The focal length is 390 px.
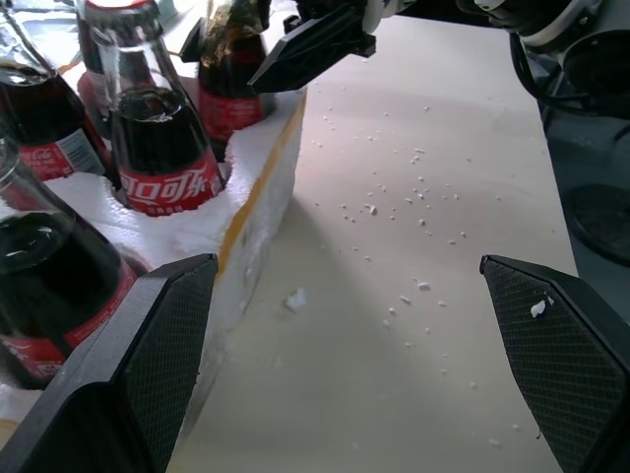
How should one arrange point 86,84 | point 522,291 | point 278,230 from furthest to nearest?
point 278,230 > point 86,84 > point 522,291

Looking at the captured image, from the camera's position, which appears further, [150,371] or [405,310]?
[405,310]

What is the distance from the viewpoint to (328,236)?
31.3cm

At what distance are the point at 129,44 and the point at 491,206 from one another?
30.7cm

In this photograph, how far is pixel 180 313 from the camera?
0.256 ft

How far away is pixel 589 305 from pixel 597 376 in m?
0.013

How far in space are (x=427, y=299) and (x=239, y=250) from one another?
0.143 metres

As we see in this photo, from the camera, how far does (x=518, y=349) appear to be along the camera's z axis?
0.086 metres

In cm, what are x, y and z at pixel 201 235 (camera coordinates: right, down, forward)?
(-5.4, -0.1, 18.6)

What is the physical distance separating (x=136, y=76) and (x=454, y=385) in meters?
0.241

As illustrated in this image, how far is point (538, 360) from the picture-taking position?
7.8cm

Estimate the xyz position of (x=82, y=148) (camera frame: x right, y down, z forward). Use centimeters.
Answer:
(-12.7, -4.9, 21.1)

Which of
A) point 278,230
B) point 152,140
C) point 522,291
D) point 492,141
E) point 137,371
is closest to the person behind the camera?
point 137,371

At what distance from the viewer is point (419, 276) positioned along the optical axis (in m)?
0.293

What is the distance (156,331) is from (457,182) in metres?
0.348

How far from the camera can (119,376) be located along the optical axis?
0.188ft

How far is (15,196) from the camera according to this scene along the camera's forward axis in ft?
0.369

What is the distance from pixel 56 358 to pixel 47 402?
9.9 cm

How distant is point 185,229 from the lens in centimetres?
18.9

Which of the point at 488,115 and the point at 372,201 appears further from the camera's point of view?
the point at 488,115

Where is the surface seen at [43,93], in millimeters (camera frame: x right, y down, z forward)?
(-134, -72, 191)

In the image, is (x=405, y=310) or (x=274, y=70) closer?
(x=274, y=70)

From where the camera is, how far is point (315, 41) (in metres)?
0.211
